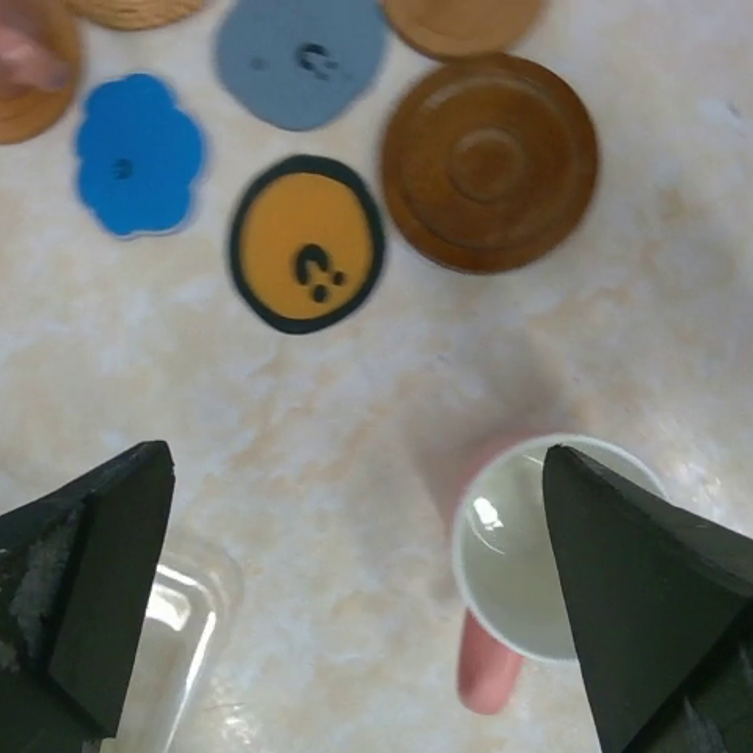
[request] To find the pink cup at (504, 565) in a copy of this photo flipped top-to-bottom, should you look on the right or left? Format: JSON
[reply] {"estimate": "right"}
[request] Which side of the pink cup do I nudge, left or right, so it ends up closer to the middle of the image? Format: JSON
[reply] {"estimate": "right"}
